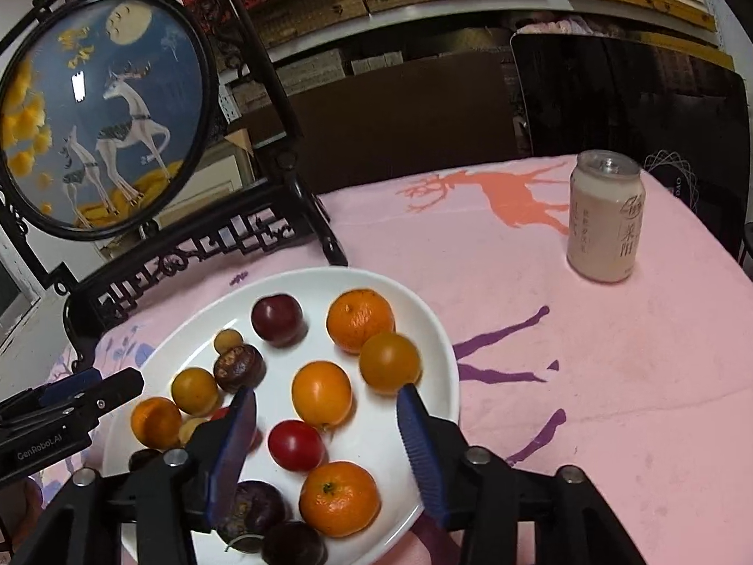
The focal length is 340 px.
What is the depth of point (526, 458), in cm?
14.1
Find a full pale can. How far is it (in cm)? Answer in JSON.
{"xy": [602, 218], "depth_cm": 16.9}
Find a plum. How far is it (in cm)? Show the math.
Location: (277, 319)
Endpoints: (269, 296), (287, 347)
Size in pixels = √((287 − 269)² + (347 − 296)²) = 54 px
Actual size ≈ 4.1 cm
Distance from the camera = focal length × actual size / size in pixels = 340 × 4.1 / 54 = 25.8 cm
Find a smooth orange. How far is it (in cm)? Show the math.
Location: (321, 393)
Endpoints: (311, 362), (333, 429)
Size in pixels = √((333 − 311)² + (429 − 362)²) = 71 px
Actual size ≈ 4.1 cm
Distance from the camera = focal length × actual size / size in pixels = 340 × 4.1 / 71 = 19.6 cm
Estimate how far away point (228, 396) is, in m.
0.242
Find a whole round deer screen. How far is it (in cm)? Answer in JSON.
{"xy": [104, 115], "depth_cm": 26.0}
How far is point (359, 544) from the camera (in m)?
0.121
